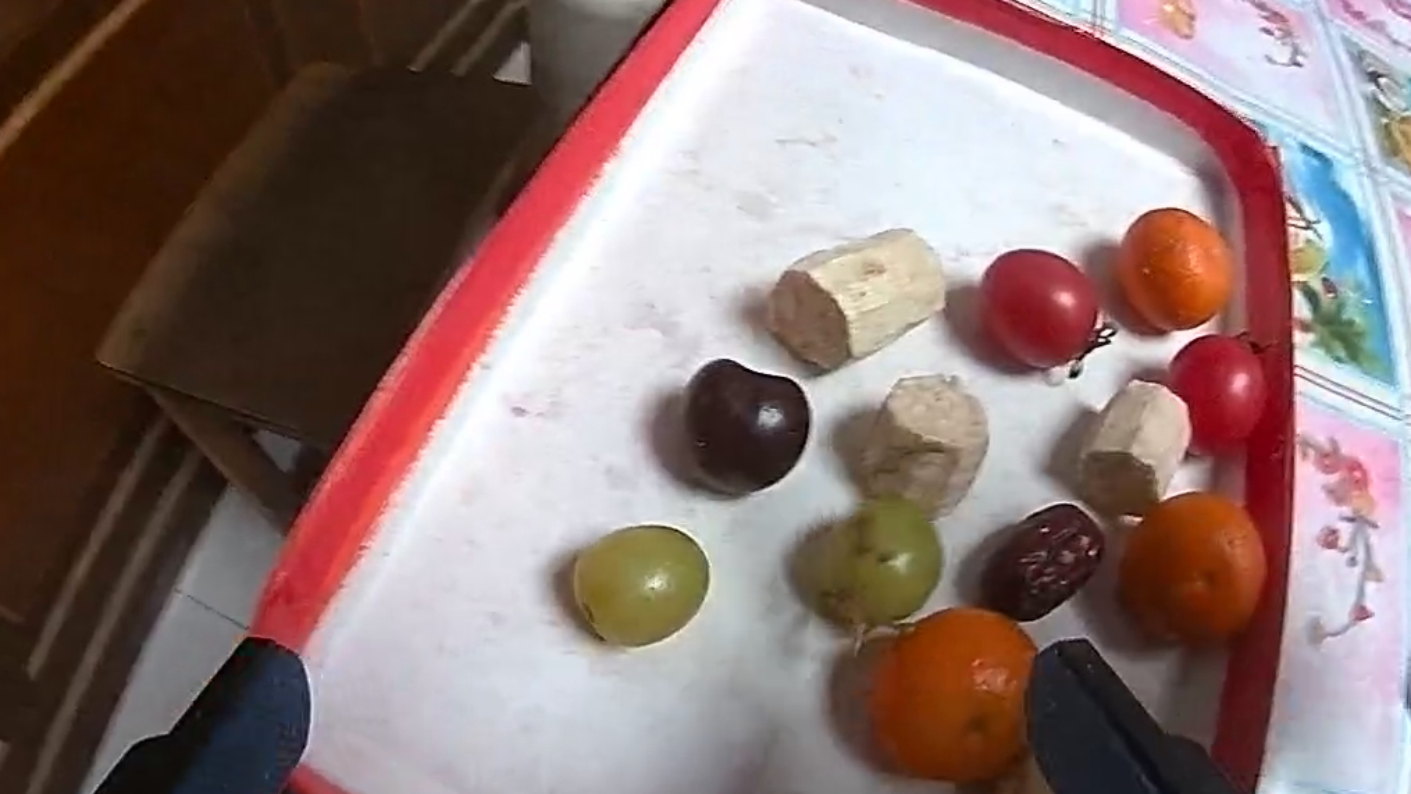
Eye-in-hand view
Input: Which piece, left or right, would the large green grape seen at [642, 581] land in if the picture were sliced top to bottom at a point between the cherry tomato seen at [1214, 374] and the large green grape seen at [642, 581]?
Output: left
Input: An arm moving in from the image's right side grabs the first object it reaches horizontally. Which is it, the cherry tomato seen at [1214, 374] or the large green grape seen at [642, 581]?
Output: the cherry tomato
